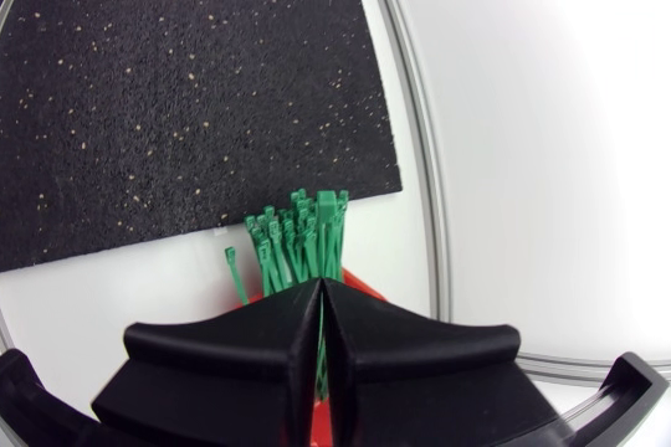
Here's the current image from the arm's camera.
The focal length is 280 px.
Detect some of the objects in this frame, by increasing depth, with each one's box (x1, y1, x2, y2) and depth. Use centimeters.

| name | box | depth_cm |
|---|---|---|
| green zip tie | [225, 247, 249, 305] | 22.5 |
| green zip tie | [257, 238, 273, 297] | 22.9 |
| green zip tie | [337, 190, 349, 281] | 28.3 |

